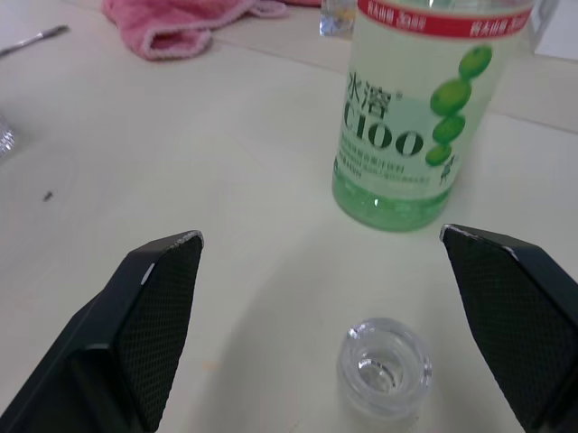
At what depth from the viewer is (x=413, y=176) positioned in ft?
0.51

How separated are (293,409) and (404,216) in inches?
3.89

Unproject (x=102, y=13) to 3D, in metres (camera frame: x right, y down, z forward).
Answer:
(-0.212, -0.221, 0.394)

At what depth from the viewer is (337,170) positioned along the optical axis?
7.40 inches

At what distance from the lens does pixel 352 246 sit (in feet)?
0.58

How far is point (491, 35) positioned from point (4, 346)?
0.21 m

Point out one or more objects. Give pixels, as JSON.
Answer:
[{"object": "small clear stopper", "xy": [384, 366]}]

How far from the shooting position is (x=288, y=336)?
141 mm

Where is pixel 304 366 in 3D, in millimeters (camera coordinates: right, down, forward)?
(5, 58, 133)

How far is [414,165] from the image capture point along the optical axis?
151 mm

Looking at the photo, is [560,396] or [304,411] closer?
[560,396]

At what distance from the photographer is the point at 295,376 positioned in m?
0.13

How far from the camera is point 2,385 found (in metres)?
0.13

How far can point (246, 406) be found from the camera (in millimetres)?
124

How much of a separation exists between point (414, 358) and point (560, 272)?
0.241ft

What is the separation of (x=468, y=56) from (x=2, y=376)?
0.653 ft

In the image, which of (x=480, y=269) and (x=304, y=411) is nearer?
(x=480, y=269)

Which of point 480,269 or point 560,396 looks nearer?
point 560,396
